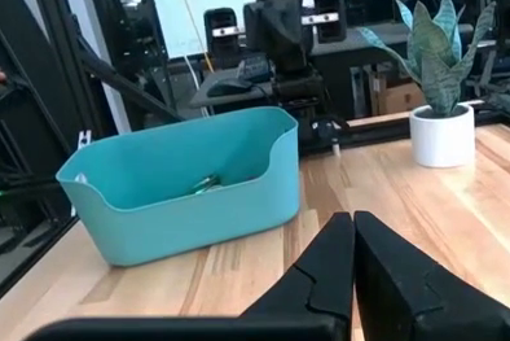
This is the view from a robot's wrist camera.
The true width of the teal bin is 25.2 centimetres.
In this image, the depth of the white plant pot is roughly 60.2 centimetres.
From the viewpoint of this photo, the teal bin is 59.1 centimetres away.
